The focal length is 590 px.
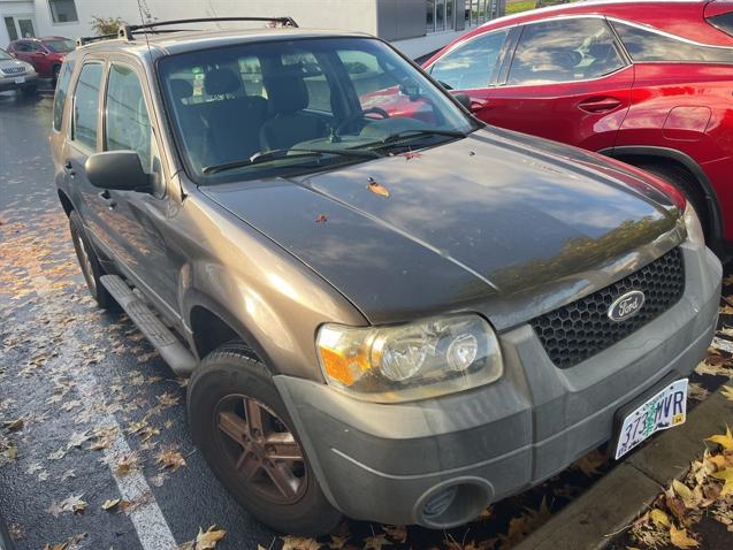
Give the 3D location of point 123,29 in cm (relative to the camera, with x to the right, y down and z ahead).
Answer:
(-146, -147, 353)

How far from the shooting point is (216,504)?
2.69m

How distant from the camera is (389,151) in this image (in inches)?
112

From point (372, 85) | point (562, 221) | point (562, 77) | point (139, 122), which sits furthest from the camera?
point (562, 77)

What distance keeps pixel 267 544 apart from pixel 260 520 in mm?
113

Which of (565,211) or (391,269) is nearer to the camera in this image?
(391,269)

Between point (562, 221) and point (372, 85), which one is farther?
point (372, 85)

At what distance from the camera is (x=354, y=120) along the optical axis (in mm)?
3119

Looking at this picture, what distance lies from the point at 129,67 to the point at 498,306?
239 cm

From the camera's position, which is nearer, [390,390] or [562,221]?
[390,390]

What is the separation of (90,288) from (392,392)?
403cm

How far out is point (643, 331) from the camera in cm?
206

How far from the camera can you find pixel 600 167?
2.68 m

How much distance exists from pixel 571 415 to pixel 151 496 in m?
2.00

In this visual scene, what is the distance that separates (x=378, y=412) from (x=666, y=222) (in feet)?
4.58

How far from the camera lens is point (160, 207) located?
2663 mm

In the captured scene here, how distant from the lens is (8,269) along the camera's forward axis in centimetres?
588

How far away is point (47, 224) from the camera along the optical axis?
729 cm

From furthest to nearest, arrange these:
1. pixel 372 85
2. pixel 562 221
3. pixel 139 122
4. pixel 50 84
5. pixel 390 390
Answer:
pixel 50 84 > pixel 372 85 > pixel 139 122 > pixel 562 221 > pixel 390 390

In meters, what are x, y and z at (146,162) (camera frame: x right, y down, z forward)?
(-1.06, -0.54, 2.83)

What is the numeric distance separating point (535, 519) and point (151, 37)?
11.3 feet

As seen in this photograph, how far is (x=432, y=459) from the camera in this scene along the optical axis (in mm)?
1690

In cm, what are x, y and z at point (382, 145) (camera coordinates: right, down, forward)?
(8, -64, 289)
